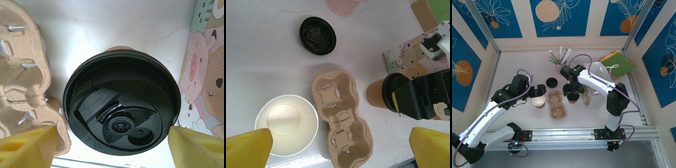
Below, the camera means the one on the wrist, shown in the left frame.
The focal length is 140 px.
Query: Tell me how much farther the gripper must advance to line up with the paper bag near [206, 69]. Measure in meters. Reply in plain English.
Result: Projected onto the approach axis, the distance from the fingertips to the paper bag near [206, 69] comes to 0.036m.
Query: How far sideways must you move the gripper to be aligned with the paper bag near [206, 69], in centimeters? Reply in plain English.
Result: The arm's lateral step to align the jaws with the paper bag near [206, 69] is 7.6cm to the right.
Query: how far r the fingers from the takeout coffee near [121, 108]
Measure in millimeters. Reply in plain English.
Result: The takeout coffee near [121, 108] is located 19mm from the end effector's fingertips.
